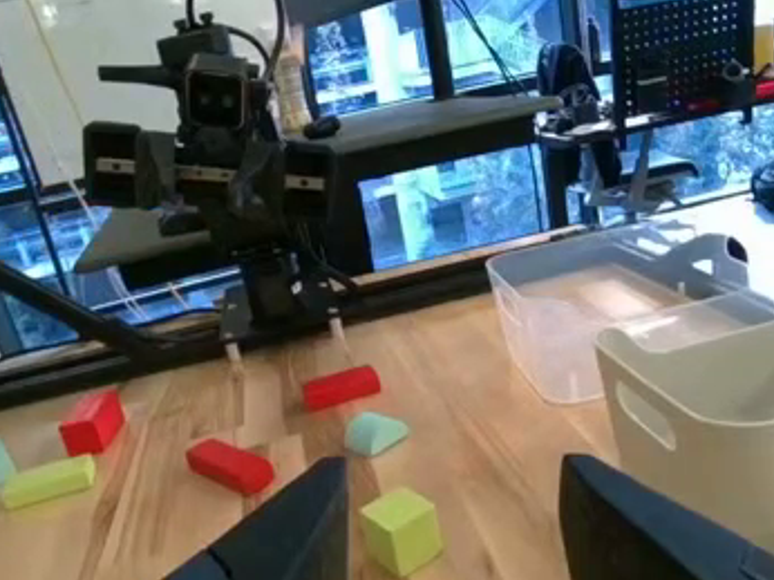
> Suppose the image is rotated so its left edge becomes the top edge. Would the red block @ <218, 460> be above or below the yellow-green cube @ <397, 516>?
Above.
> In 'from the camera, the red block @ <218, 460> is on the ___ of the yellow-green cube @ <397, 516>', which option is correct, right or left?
Left.
